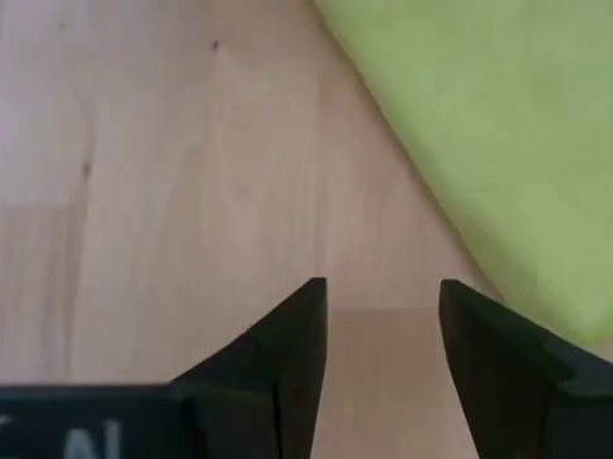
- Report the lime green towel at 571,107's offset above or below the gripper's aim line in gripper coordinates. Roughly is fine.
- 4 centimeters up
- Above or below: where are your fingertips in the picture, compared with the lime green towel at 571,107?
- Below
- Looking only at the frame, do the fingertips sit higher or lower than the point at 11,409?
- Higher
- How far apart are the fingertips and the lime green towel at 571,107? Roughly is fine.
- Around 11 centimeters
